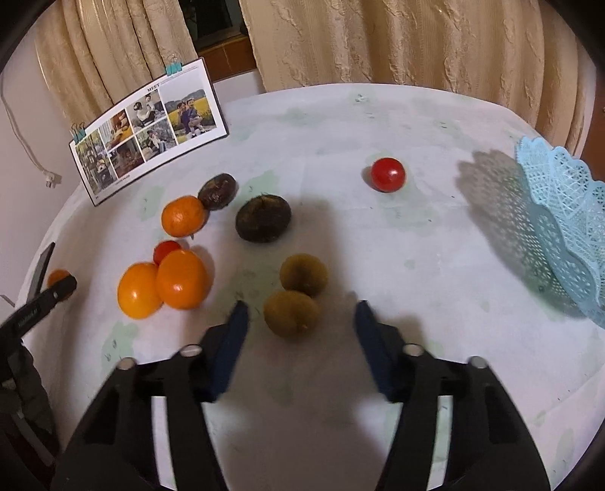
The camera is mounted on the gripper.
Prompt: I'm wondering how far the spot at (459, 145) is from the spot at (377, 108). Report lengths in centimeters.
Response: Approximately 14.0 centimeters

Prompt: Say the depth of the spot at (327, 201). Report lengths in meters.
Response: Approximately 0.185 meters

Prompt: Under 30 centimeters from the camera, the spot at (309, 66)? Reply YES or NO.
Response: NO

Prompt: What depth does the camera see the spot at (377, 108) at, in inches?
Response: Approximately 11.4 inches

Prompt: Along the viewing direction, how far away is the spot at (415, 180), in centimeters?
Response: Approximately 18.2 centimeters

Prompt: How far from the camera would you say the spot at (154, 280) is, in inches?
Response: Approximately 5.4 inches

